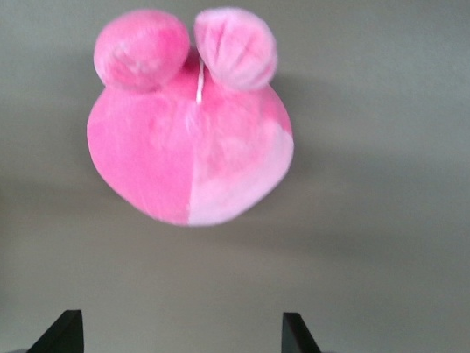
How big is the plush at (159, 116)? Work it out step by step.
Actual size ≈ 17.0 cm
Opposite edges: (88, 118), (288, 115)
Size in pixels = √((288 − 88)² + (118 − 115)²) = 200 px
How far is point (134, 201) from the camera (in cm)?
29.5
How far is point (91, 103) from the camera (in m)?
0.370
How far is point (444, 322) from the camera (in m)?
0.458
